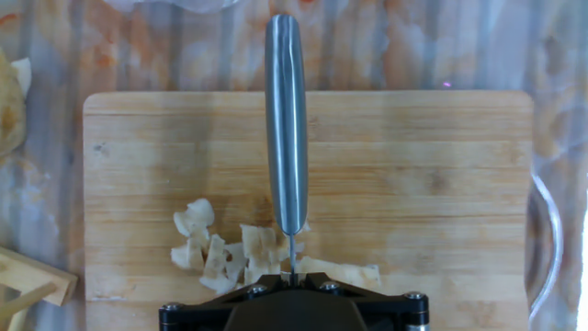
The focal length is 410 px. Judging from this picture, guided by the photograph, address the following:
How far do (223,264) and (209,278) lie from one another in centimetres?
1.4

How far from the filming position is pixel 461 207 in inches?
12.34

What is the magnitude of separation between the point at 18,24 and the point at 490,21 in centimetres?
37.7

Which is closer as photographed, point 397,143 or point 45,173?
point 397,143

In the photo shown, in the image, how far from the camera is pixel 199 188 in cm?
31.5

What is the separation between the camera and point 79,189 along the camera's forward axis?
0.33m

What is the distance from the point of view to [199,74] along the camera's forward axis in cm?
33.2

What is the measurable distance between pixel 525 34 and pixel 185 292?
1.090 ft

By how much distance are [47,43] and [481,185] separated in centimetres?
35.8

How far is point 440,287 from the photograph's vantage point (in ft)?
1.03

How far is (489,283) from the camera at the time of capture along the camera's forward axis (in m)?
0.32

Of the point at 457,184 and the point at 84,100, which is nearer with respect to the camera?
the point at 457,184

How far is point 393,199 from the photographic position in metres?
0.31

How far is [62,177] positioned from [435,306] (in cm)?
31.0

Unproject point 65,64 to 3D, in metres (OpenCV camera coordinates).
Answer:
(-0.186, -0.085, 0.333)

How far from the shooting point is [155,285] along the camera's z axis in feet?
1.04

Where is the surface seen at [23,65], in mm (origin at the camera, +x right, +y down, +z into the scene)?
(-210, -81, 318)

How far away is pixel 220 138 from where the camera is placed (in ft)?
1.03

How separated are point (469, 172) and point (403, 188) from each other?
0.05 m

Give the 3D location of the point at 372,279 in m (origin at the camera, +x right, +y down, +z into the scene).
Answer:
(0.057, 0.082, 0.315)
